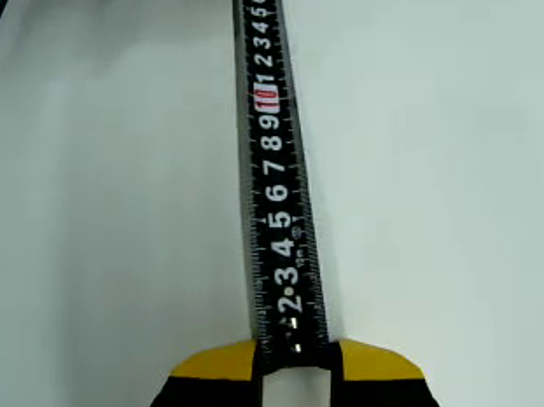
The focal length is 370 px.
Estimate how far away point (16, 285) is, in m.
0.135
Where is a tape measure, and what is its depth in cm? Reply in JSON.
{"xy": [284, 271], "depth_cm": 11.4}
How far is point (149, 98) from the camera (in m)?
0.164
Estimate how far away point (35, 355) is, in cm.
12.4
